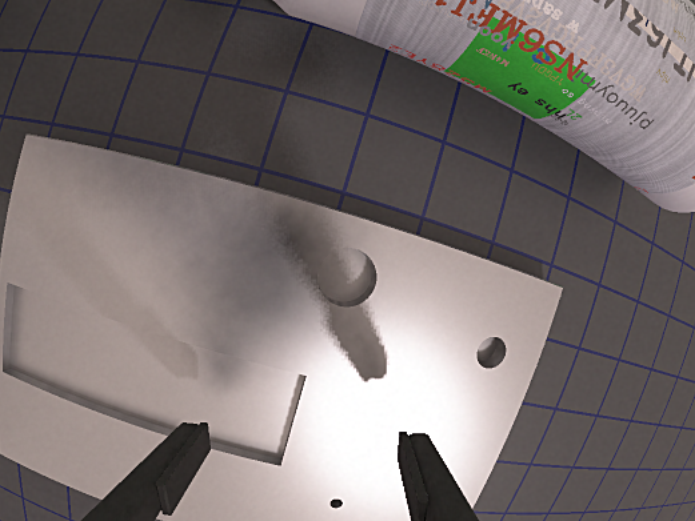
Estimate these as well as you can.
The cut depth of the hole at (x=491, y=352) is 0.8 centimetres.
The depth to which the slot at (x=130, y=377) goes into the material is 0.5 centimetres.
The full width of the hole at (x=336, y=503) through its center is 0.4 centimetres.
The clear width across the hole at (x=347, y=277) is 1.7 centimetres.
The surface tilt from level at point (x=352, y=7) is 82°.
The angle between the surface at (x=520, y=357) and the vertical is 90°.
